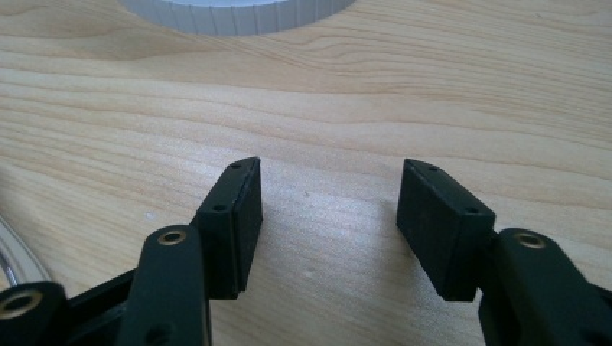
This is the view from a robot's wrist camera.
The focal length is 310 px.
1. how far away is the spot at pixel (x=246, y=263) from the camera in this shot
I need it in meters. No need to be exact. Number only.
0.08
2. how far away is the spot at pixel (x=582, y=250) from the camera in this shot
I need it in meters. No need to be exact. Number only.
0.11
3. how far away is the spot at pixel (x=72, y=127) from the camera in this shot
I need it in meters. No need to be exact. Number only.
0.13
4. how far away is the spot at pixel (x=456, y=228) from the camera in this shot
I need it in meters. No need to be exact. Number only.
0.07
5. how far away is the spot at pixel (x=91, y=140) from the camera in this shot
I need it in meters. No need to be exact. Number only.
0.12
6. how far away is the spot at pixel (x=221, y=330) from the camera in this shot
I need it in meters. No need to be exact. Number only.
0.09
